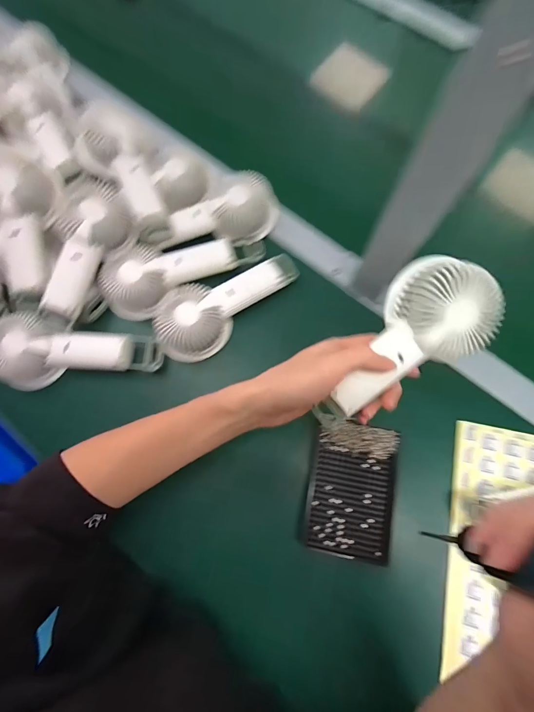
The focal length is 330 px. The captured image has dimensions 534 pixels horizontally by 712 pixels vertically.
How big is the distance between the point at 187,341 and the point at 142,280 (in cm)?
9.5

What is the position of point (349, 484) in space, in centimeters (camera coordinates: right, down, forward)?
(9.0, 14.1, 36.0)

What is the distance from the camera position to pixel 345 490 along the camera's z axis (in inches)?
14.14

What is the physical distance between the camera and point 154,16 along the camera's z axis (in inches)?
24.81

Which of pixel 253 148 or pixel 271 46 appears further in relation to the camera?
pixel 253 148

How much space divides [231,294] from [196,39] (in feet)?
2.193

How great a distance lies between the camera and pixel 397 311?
28.8 cm

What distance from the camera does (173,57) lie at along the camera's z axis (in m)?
0.687

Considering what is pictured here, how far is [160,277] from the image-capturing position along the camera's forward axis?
0.403m

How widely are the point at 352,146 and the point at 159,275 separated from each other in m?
0.748

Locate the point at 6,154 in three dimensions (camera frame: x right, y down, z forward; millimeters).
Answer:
(-343, -265, 431)

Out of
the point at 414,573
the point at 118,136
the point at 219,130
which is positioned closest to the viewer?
the point at 414,573

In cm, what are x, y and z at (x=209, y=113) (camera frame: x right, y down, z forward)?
(-13.8, -58.5, 79.1)

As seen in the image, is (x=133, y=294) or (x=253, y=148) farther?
(x=253, y=148)

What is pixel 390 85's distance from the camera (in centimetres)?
76.8

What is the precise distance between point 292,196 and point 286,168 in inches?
3.00

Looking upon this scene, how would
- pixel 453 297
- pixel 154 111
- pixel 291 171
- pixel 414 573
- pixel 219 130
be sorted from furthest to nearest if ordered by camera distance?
pixel 291 171 → pixel 219 130 → pixel 154 111 → pixel 414 573 → pixel 453 297

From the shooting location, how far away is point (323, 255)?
446 millimetres

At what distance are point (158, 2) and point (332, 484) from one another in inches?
35.24

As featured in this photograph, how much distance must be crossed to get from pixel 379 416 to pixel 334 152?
79.2 cm

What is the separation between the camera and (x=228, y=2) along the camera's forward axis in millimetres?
669

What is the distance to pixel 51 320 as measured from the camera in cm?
39.2

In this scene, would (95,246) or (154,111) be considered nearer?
(95,246)
